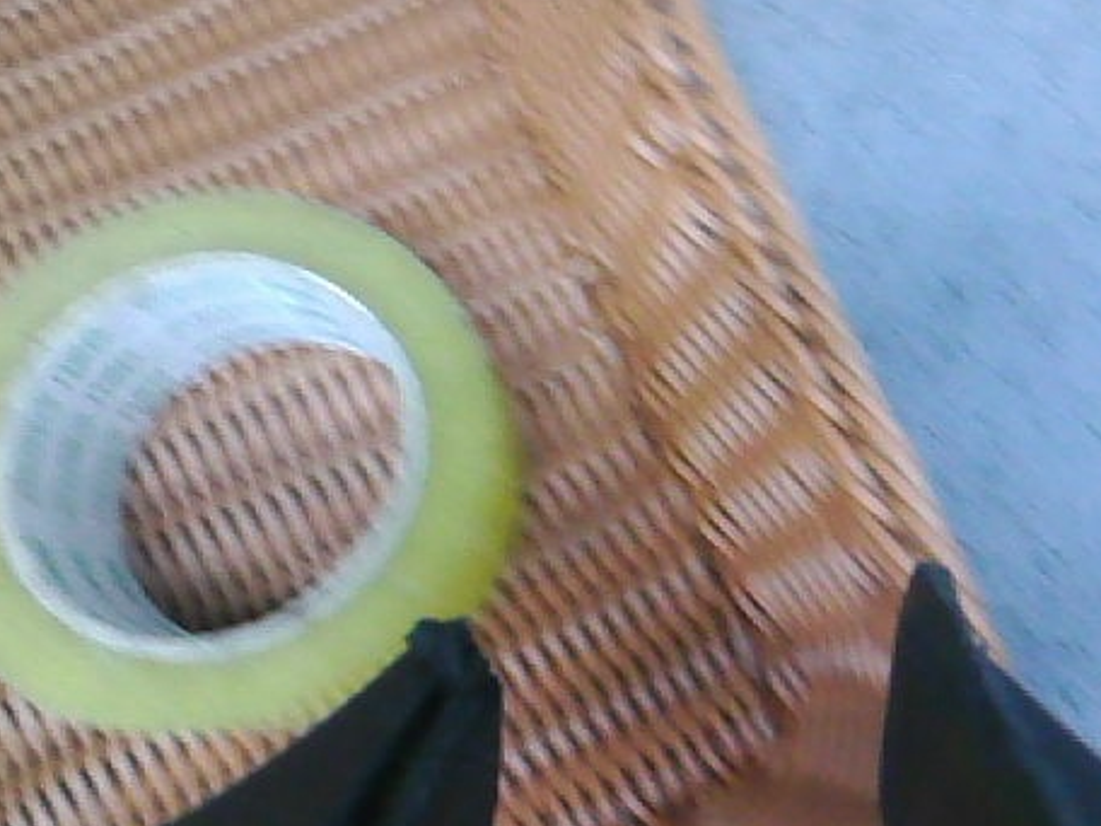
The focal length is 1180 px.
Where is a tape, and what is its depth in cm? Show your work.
Pixel: (245, 643)
Edges: (230, 194), (230, 728)
Apparent span = 728 - 194 = 534 px
Physical span ≈ 10.9 cm
Depth = focal length * physical span / apparent span = 1180 * 10.9 / 534 = 24.1 cm
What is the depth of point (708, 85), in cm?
25.5
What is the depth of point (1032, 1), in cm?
33.8
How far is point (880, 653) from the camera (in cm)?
24.0
